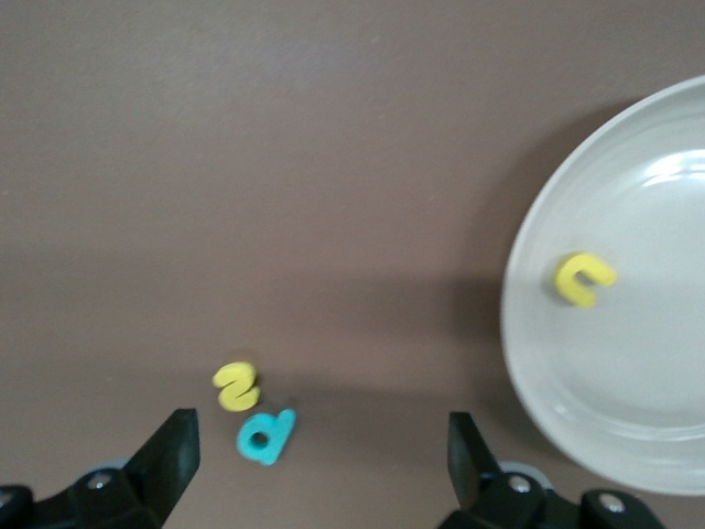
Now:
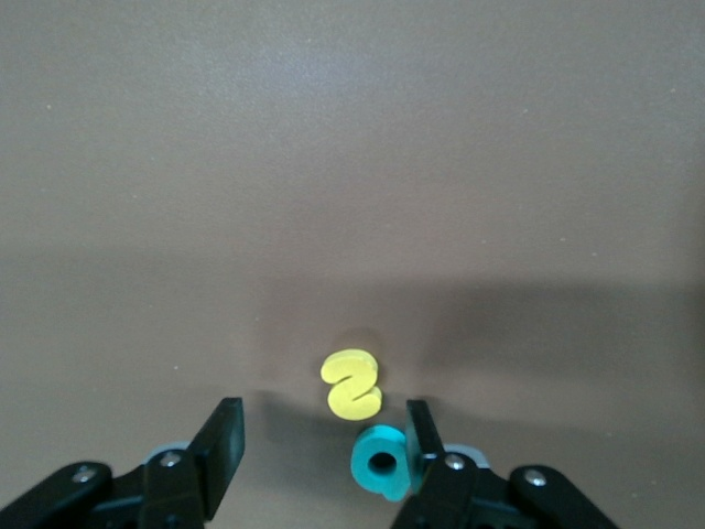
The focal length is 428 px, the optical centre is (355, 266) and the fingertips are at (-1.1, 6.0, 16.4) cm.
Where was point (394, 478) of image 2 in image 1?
[268, 449]
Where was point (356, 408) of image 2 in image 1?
[239, 403]
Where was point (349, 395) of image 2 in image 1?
[234, 394]
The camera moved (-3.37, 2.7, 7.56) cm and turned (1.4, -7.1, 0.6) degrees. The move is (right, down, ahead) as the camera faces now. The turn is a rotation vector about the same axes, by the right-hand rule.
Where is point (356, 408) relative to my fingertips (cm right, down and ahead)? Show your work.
Match in image 1: (239, 403)
Lens distortion: small
With the camera's turn undone = (239, 403) rotated by (-1.4, 7.1, -0.6) degrees = (295, 412)
Parallax in x = 295 - 356 = -61 px
Pixels from centre = 295 - 355 = -60 px
Depth = (focal length * move right - pixels from centre * move ahead) / parallax = (428 * (-3.37) - (-60) * 7.56) / (-61) = (-1442.36 - (-453.6)) / (-61) = -988.76 / (-61) = 16.2 cm
Right of the camera = (x - centre x) * depth / focal length = (356 - 355) * 16.2 / 428 = 0.0 cm
Down from the camera = (y - centre y) * depth / focal length = (408 - 266) * 16.2 / 428 = 5.4 cm
From the fingertips = (right, down, depth) - fingertips = (0.0, 5.4, 16.2) - (-1.1, 6.0, 16.4) = (1.1, -0.6, -0.2) cm
Is that point where the fingertips would close? yes
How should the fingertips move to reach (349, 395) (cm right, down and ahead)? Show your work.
Match in image 1: (234, 394)
Lens distortion: small
With the camera's turn undone = (234, 394) rotated by (-1.4, 7.1, -0.6) degrees = (290, 403)
Parallax in x = 290 - 349 = -59 px
Pixels from centre = 290 - 355 = -65 px
Depth = (focal length * move right - pixels from centre * move ahead) / parallax = (428 * (-3.37) - (-65) * 7.56) / (-59) = (-1442.36 - (-491.4)) / (-59) = -950.96 / (-59) = 16.1 cm
Right of the camera = (x - centre x) * depth / focal length = (349 - 355) * 16.1 / 428 = -0.2 cm
Down from the camera = (y - centre y) * depth / focal length = (395 - 266) * 16.1 / 428 = 4.9 cm
From the fingertips = (right, down, depth) - fingertips = (-0.2, 4.9, 16.1) - (-1.1, 6.0, 16.4) = (0.9, -1.1, -0.3) cm
Is that point where the fingertips would close? maybe
